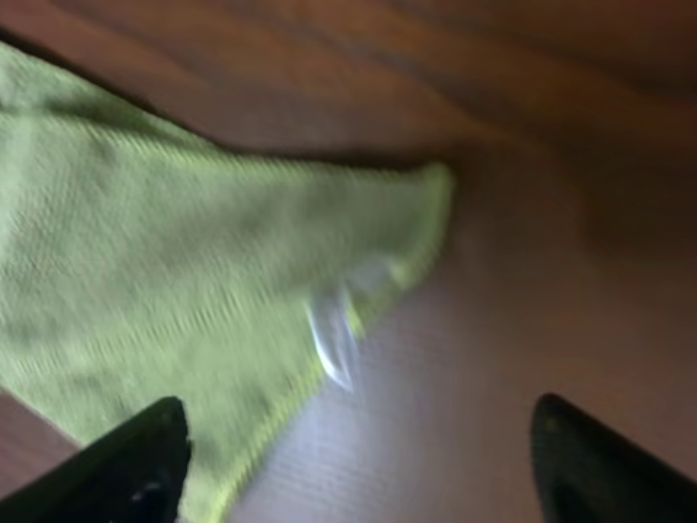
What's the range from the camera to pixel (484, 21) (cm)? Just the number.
12.3
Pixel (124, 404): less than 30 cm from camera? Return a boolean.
True
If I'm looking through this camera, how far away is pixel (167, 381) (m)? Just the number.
0.173
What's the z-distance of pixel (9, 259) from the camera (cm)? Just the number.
17.9
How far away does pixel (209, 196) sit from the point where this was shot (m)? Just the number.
0.152
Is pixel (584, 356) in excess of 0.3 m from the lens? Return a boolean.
False
